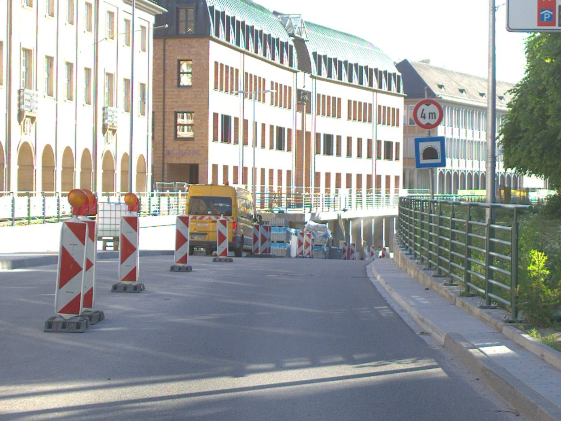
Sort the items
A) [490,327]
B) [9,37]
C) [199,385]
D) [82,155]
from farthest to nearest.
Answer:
1. [82,155]
2. [9,37]
3. [490,327]
4. [199,385]

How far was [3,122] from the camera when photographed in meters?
62.2

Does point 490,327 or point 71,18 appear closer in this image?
point 490,327

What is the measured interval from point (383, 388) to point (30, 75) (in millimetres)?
55969

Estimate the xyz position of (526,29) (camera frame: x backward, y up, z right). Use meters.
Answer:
(-14.45, 1.87, 2.57)

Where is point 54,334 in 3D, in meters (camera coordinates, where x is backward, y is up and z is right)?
(-14.69, -1.30, -2.39)

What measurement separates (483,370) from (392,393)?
1396 mm

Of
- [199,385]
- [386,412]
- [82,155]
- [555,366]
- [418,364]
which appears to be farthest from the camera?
[82,155]

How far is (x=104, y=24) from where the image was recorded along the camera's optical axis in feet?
255

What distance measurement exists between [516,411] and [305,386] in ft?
6.12

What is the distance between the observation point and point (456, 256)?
2336 centimetres

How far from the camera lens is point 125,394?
1055cm

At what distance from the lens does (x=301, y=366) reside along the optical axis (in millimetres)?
12451

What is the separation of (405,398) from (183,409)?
6.18ft

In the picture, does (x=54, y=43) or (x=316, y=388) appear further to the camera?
(x=54, y=43)

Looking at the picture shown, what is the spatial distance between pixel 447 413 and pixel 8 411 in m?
3.12

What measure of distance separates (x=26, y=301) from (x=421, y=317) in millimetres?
5281

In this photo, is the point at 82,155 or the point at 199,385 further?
the point at 82,155

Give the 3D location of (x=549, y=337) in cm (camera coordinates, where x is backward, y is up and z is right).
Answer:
(-1340, -122, 261)

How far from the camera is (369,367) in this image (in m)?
12.6

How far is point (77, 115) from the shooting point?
72882 mm

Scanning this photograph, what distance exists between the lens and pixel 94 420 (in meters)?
9.27

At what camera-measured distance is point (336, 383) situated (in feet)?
37.5
